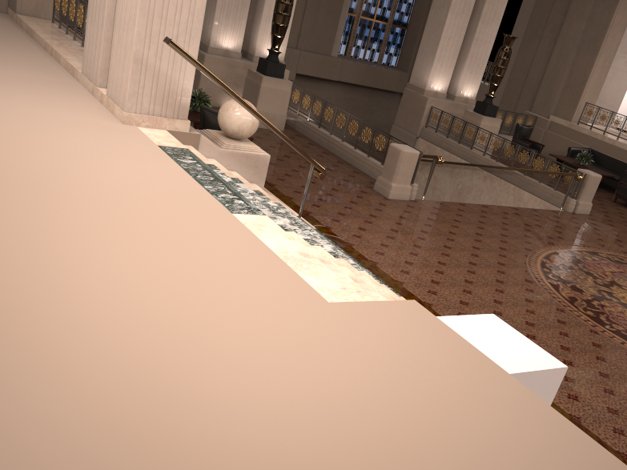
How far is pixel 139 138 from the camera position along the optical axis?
740cm

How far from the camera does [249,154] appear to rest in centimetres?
864

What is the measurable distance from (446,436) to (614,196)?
15.4 m

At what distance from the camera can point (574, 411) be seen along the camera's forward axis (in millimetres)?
6164

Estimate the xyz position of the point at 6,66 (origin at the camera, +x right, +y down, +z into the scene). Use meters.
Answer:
(-3.67, -1.99, 8.92)

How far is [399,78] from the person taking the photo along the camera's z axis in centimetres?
2546

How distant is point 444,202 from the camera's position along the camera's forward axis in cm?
1229

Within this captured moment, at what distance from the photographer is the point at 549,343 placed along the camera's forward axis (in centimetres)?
752

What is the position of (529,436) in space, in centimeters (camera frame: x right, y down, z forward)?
(117, 108, 367)

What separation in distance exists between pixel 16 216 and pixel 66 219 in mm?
312

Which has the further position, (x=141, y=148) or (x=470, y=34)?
(x=470, y=34)

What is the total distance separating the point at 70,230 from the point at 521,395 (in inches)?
122

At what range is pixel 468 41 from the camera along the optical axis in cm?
1823

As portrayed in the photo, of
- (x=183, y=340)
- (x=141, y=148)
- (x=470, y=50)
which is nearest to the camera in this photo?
(x=183, y=340)

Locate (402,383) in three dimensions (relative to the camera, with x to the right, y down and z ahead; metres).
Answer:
(0.50, 0.83, 3.88)

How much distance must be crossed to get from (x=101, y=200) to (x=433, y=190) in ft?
42.2

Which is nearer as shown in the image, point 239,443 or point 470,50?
point 239,443

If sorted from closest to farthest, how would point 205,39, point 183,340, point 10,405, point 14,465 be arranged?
point 14,465 < point 10,405 < point 183,340 < point 205,39

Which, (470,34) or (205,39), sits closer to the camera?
(205,39)

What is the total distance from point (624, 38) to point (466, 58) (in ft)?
32.6

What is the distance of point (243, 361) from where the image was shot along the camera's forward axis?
3702 millimetres

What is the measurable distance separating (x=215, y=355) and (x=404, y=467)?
1167 mm

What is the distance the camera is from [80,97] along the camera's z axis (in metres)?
8.41
